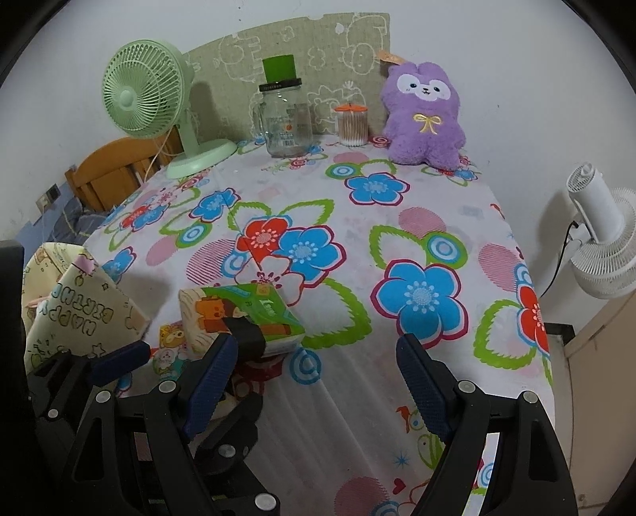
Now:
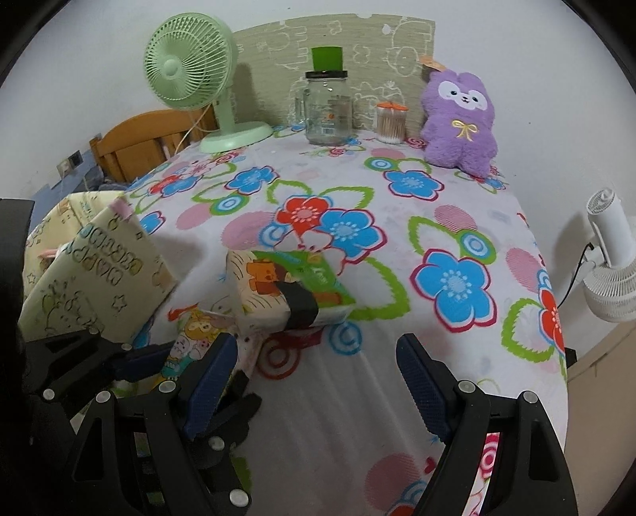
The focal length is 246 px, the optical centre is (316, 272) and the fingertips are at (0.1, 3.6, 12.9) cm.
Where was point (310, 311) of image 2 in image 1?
[258, 345]
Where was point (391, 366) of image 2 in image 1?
[351, 392]
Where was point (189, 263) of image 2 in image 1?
[158, 301]
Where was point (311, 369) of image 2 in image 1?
[274, 400]
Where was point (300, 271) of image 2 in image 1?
[249, 305]
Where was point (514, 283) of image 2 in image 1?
[488, 285]
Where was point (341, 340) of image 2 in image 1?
[301, 369]
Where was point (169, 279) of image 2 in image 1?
[142, 320]
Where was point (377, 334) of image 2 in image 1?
[336, 360]
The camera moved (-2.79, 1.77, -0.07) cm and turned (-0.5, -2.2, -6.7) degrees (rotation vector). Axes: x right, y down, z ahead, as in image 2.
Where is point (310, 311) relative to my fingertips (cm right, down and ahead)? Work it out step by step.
Match in image 1: (258, 345)
Lens distortion: too large to triangulate
Estimated depth ~ 13.6 cm
Right of the camera = (x - centre x) * depth / focal length = (310 - 316) * 13.6 / 246 = -0.3 cm
Down from the camera = (y - centre y) * depth / focal length = (311 - 272) * 13.6 / 246 = 2.2 cm
Offset = (right, down, depth) - fingertips = (-0.3, 2.2, 13.6) - (0.1, 3.6, 12.9) = (-0.4, -1.4, 0.7) cm
Is that point where the fingertips would close? maybe
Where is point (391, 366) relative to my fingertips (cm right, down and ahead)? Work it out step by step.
Match in image 1: (351, 392)
Lens distortion: too large to triangulate
Estimated depth ~ 14.0 cm
Right of the camera ~ 4.7 cm
Down from the camera ~ 5.9 cm
Offset = (right, down, depth) - fingertips = (4.7, 5.9, 14.0) - (0.1, 3.6, 12.9) = (4.6, 2.3, 1.1) cm
Is that point where the fingertips would close? no
